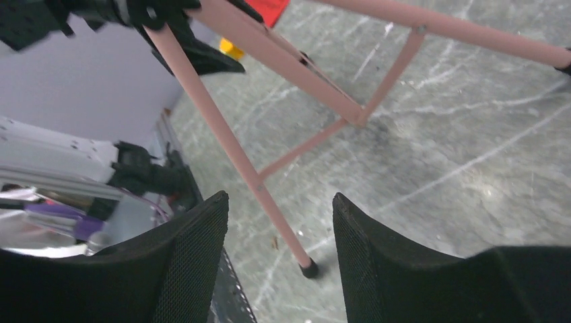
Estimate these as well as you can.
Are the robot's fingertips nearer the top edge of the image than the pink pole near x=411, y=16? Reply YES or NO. NO.
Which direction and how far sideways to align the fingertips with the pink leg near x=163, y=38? Estimate: 3.0in to the left.
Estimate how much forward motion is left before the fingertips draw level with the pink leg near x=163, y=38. About 3.7in, forward only.
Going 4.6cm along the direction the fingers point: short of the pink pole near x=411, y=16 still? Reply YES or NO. YES.
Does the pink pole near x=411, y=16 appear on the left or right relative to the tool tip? From what I can see, right.
